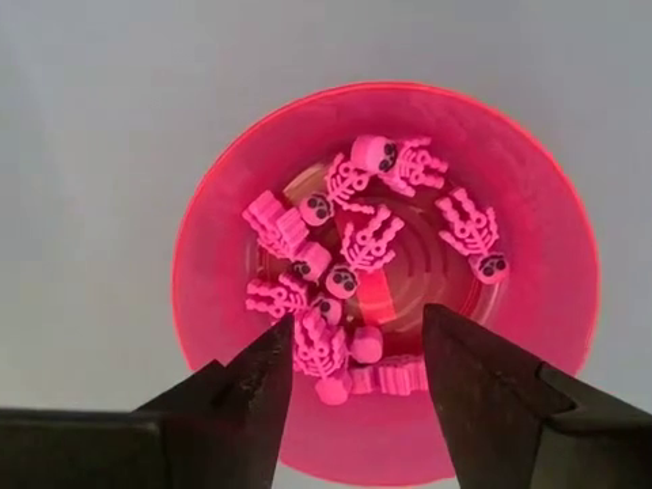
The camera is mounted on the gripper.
Measured from the camera, the pink bowl at (548, 231) is 13.1 cm away.
The camera is separated from the spot at (511, 423) by 6.6 cm.
The spot at (212, 68) sits 15.7 cm from the camera.
Of the two, the spot at (382, 129) and the spot at (86, 295), the farther is the spot at (86, 295).
Of the two, the spot at (401, 78) and the spot at (239, 385), the farther is the spot at (401, 78).
